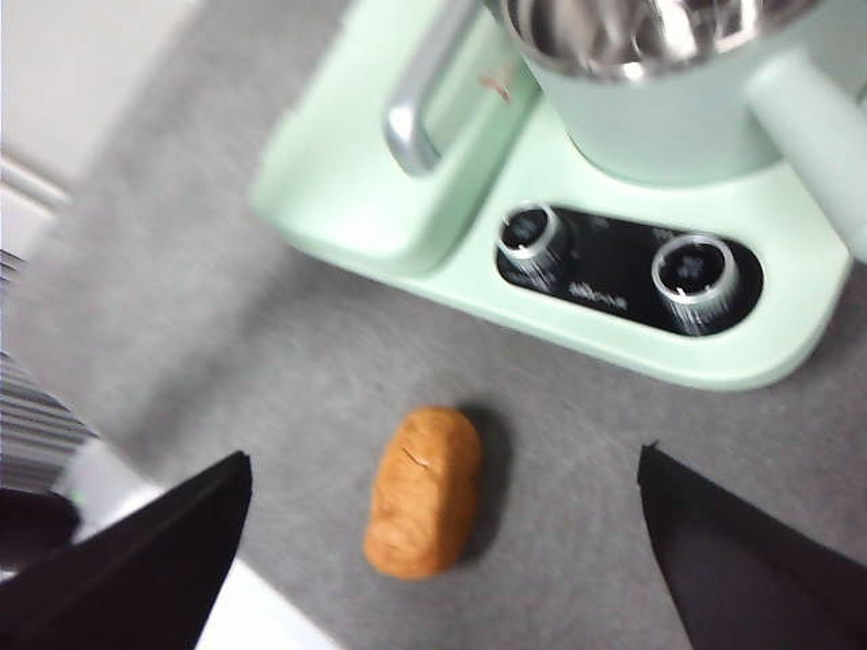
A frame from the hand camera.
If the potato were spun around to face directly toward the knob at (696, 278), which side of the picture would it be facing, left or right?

Right.

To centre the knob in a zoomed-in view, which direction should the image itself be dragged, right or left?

Left.

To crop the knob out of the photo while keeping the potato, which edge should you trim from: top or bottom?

Top.

